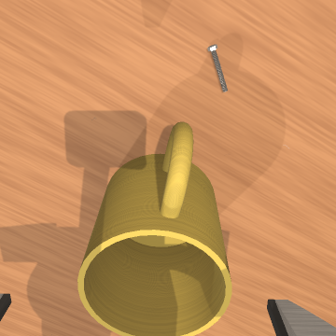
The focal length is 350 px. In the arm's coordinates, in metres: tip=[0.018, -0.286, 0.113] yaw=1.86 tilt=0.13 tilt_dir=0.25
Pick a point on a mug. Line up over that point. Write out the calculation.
Mug: at (157, 266)
Where the gripper would land: (153, 161)
Error right in the picture ~ 0.003 m
Error up in the picture ~ -0.069 m
Picture right, in the arm's axes = (cos(yaw), sin(yaw)) = (cos(1.86), sin(1.86)) = (-0.285, 0.958)
Picture up, in the arm's axes = (-sin(yaw), cos(yaw)) = (-0.958, -0.285)
Move = error right * picture right + error up * picture up = 0.003 * (-0.285, 0.958) + (-0.069) * (-0.958, -0.285) = (0.065, 0.023) m
New position = tip + move = (0.018, -0.286) + (0.065, 0.023) = (0.083, -0.263) m
Distance to move = sqrt(0.065**2 + 0.023**2) = 0.069 m
Lined up already (within 0.02 m)? 0.069 >= 0.02, so no
